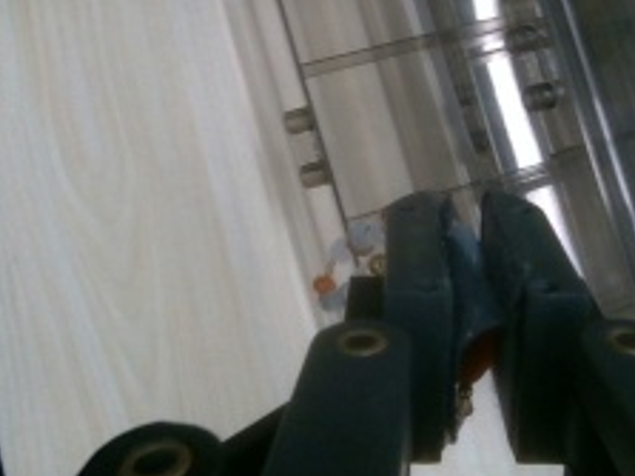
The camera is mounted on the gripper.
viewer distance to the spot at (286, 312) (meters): 0.303
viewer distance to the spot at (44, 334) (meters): 0.290
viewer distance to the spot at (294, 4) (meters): 0.319
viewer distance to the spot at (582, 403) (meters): 0.071
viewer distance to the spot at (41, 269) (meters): 0.292
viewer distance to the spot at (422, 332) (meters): 0.080
